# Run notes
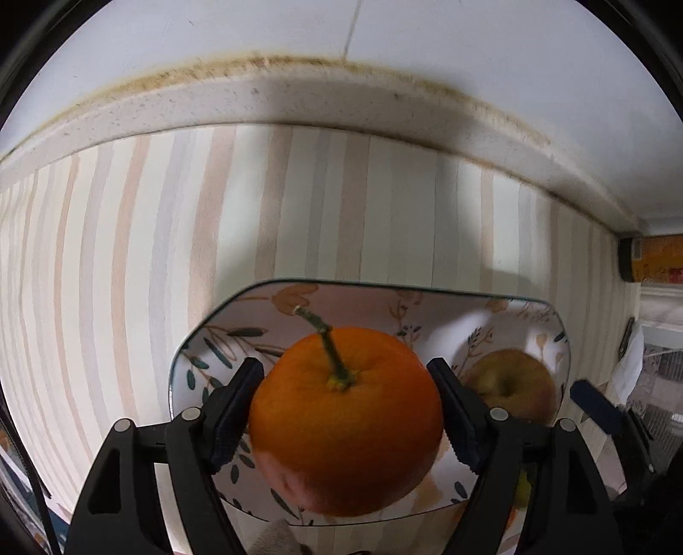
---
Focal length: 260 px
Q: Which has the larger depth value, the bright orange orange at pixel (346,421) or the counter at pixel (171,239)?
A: The counter.
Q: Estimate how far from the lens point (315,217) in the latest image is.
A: The depth is 13.8 cm.
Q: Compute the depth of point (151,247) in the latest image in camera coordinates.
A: Close to 12.3 cm.
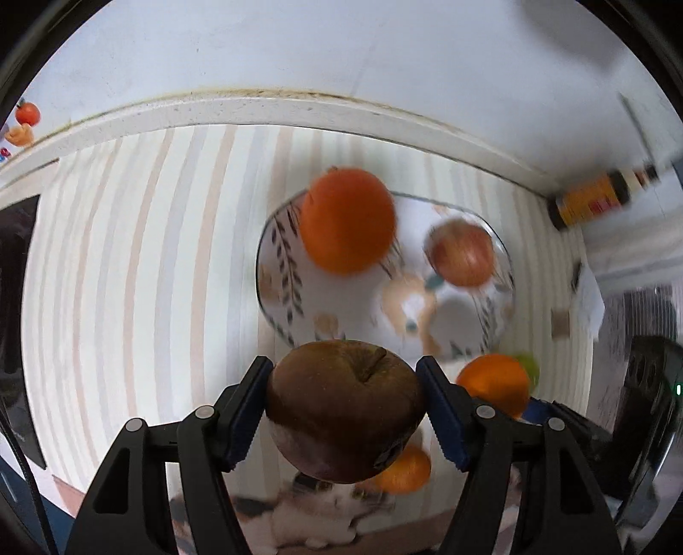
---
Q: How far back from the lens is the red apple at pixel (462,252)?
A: Close to 21.2 cm.
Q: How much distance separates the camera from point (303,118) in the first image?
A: 12.7 cm from the camera.
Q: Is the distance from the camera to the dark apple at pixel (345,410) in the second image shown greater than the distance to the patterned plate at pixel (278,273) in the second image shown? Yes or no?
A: No.
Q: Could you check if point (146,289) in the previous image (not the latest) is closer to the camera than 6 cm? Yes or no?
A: No.
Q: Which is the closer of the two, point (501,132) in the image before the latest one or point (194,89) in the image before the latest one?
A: Point (194,89) in the image before the latest one, by the look of it.
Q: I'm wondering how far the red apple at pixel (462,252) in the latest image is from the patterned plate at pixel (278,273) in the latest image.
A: That's roughly 16.1 cm.
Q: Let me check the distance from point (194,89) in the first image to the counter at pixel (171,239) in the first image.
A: My estimate is 8.6 cm.
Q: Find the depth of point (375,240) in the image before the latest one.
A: I'd say 14.4 cm.
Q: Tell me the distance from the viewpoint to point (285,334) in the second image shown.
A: It's roughly 19.6 cm from the lens.
